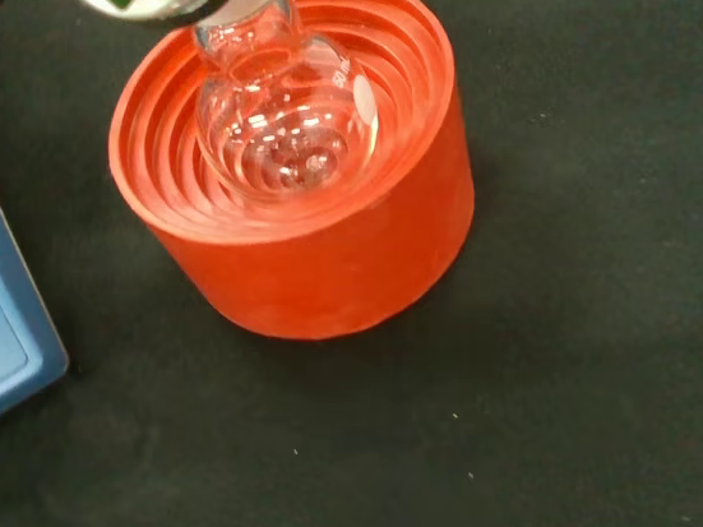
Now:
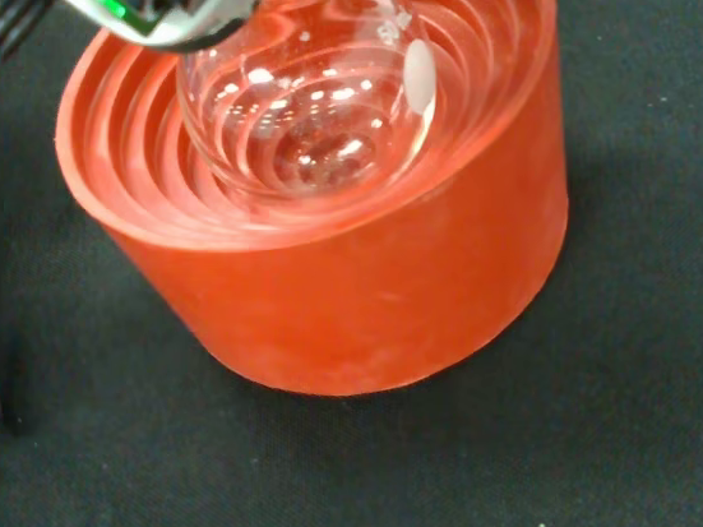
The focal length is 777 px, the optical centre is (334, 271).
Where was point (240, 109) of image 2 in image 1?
[237, 135]
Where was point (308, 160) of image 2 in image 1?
[287, 170]
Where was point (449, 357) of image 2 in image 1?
[393, 308]
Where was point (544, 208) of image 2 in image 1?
[454, 203]
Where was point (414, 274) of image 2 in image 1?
[366, 254]
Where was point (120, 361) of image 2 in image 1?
[152, 322]
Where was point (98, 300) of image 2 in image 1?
[129, 277]
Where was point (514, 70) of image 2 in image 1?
[429, 114]
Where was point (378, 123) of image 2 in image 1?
[337, 143]
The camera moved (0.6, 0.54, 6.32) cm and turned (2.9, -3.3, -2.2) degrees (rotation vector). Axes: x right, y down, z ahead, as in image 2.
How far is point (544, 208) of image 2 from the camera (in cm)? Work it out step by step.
Same point in image 1: (454, 203)
Lens distortion: small
Corrected for the turn = (454, 203) rotated by (-2.9, 3.3, 2.2) degrees = (502, 248)
Shift in x = 502 − 544 = -42 px
Pixels from centre = 502 − 334 = 168 px
Depth = (focal length × move right − pixels from centre × move ahead) ÷ shift = (777 × 0.6 − 168 × 6.32) ÷ (-42) = (466.2 − 1061.76) ÷ (-42) = -595.56 ÷ (-42) = 14.2 cm
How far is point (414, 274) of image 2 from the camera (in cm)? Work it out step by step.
Same point in image 1: (366, 254)
Lens distortion: small
Corrected for the turn = (366, 254) rotated by (-2.9, 3.3, 2.2) degrees = (411, 295)
Shift in y = 295 − 274 = 21 px
Pixels from centre = 295 − 271 = 24 px
Depth = (focal length × move down − pixels from centre × move ahead) ÷ shift = (777 × 0.54 − 24 × 6.32) ÷ 21 = (419.58 − 151.68) ÷ 21 = 267.9 ÷ 21 = 12.8 cm
